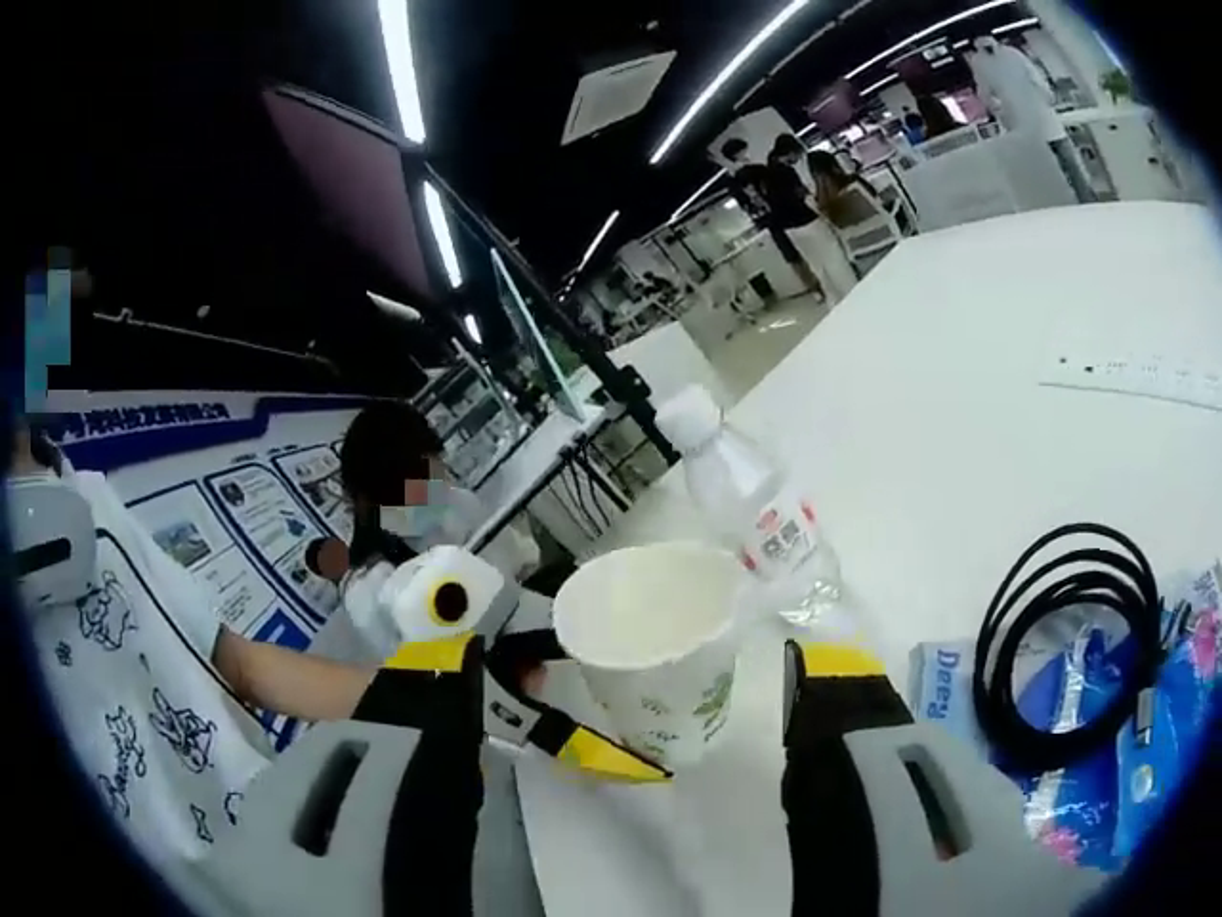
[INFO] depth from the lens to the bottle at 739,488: 203 millimetres
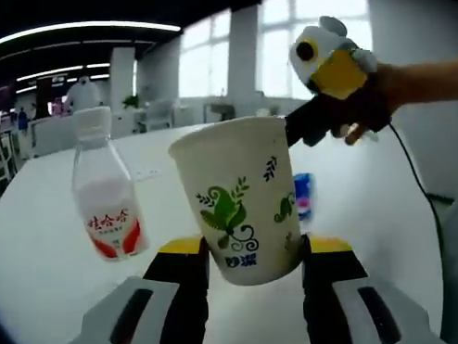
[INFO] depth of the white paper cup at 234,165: 82 millimetres
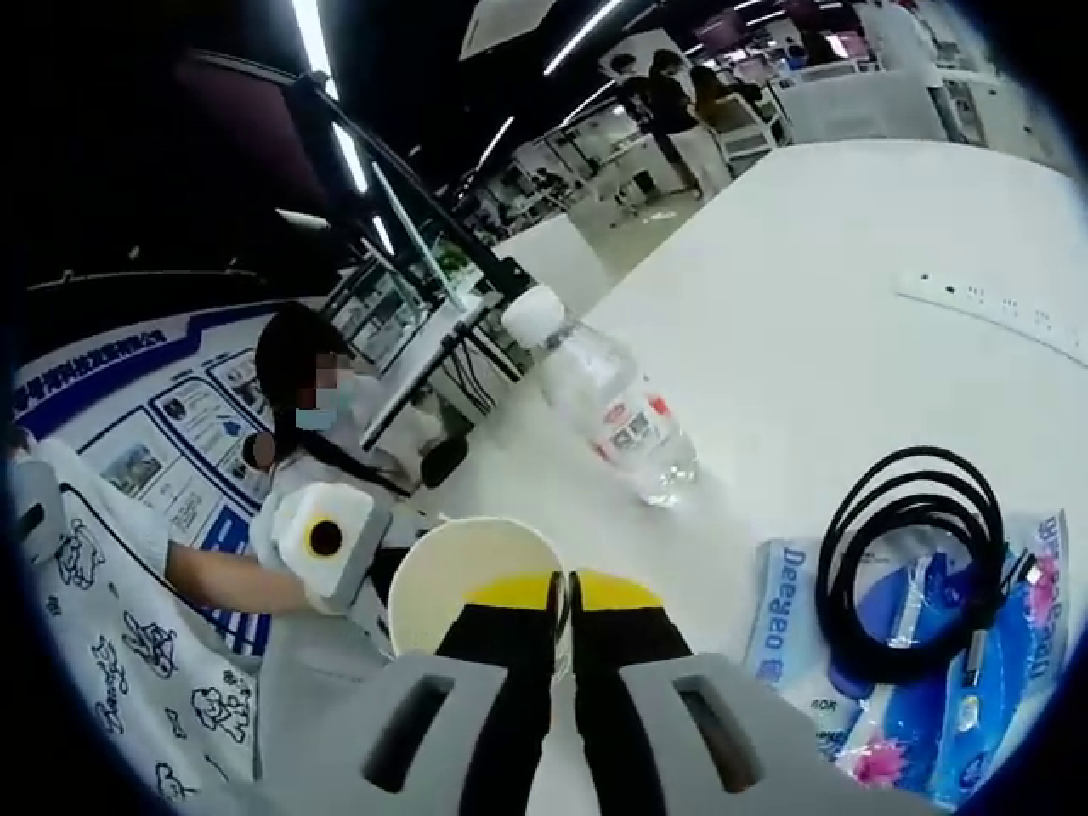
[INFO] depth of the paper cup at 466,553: 136 millimetres
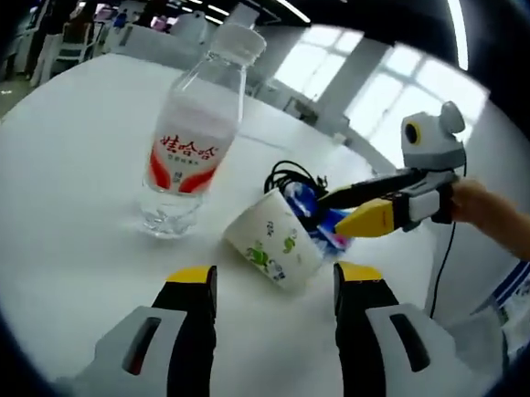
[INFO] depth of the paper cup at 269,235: 157 millimetres
